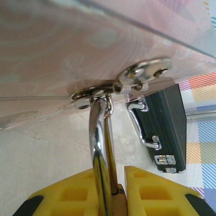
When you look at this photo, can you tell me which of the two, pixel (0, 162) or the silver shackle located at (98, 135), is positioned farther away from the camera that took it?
Pixel (0, 162)

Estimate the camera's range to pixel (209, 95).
About 669 mm

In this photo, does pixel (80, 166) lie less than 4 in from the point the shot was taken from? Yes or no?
No

